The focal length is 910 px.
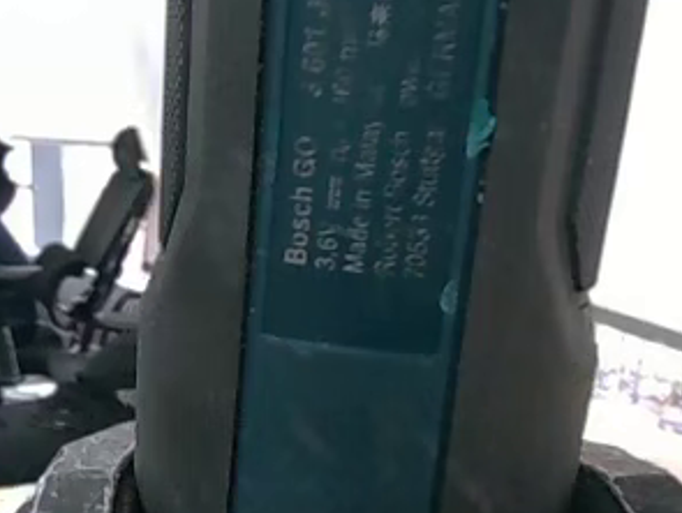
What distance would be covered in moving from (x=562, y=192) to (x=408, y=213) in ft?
0.037

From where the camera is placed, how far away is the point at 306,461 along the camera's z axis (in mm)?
65

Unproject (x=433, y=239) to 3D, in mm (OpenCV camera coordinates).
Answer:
(6, -1, 63)

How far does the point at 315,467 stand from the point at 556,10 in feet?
0.115

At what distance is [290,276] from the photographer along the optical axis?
6.4 centimetres

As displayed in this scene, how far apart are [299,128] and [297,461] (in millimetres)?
24

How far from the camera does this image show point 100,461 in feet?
0.250

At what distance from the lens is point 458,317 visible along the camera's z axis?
0.064 metres

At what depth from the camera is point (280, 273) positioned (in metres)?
0.064

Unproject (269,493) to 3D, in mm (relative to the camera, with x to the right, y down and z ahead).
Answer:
(-5, 18, 66)

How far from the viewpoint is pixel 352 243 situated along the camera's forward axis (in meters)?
0.063

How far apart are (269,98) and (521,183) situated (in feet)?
0.059

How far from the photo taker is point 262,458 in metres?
0.066

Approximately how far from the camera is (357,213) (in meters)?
0.063

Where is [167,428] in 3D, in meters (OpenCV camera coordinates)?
(-0.013, 0.013, 0.069)

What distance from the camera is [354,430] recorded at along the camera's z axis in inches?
2.55
